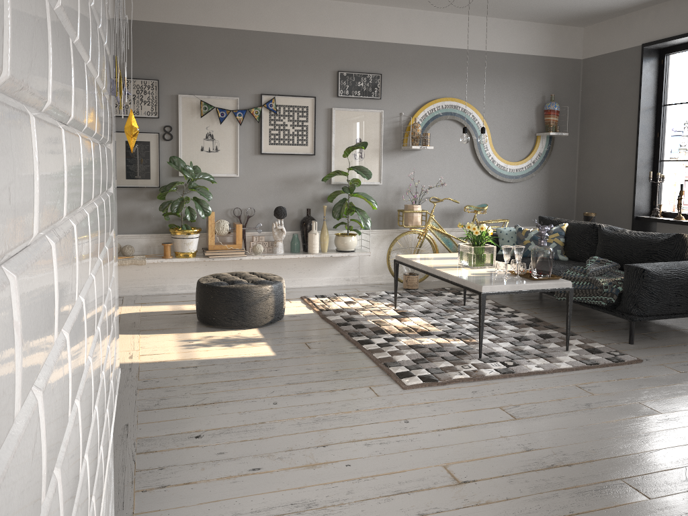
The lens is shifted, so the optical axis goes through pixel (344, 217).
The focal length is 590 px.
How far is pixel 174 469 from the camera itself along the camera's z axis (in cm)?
247

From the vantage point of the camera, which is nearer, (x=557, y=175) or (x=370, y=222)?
(x=370, y=222)

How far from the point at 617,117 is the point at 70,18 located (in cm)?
689

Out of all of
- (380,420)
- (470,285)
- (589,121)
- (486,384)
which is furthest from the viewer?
(589,121)

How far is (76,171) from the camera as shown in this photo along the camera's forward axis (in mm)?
793

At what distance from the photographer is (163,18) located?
18.6 feet

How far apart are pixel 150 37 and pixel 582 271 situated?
4.47m

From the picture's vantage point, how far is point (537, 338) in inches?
175

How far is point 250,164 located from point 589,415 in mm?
4022

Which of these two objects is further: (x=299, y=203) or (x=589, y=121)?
(x=589, y=121)

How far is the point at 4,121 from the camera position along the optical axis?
39 cm

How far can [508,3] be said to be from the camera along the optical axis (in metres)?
6.19

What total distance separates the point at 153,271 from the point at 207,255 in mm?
605

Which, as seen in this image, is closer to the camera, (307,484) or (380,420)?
(307,484)

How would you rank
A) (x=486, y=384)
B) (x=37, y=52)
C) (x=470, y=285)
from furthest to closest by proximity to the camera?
(x=470, y=285) → (x=486, y=384) → (x=37, y=52)

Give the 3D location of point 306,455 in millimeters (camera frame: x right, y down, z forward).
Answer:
(-167, 1049, 2623)

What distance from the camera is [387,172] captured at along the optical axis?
653 centimetres

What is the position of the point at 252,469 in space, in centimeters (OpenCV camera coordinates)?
(-38, 106, 249)

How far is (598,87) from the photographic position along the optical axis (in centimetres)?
695

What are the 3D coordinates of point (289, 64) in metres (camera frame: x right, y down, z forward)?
(-0.55, -1.57, 6.09)

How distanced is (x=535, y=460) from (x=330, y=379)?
1.33 metres

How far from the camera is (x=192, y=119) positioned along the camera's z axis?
5.81m

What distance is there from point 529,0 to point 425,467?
506 cm
